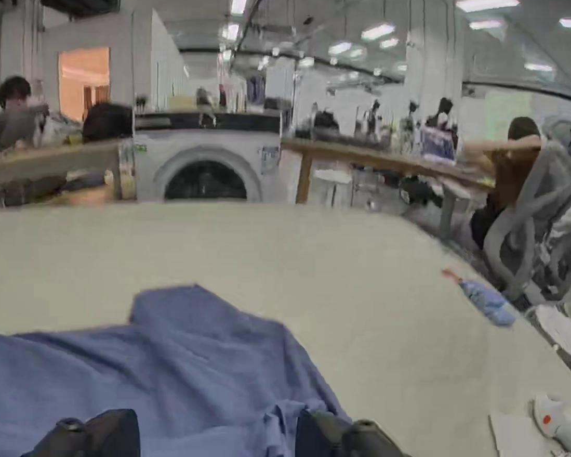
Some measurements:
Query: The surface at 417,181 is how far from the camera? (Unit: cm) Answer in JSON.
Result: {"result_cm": 389.6}
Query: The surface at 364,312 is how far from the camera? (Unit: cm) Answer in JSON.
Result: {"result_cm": 42.4}
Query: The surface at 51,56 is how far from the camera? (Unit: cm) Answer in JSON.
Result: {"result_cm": 401.2}
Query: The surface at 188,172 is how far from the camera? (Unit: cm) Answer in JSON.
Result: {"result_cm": 114.9}
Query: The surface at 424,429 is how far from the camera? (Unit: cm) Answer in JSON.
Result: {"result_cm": 23.8}
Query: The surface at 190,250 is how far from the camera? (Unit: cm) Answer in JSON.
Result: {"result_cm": 53.7}
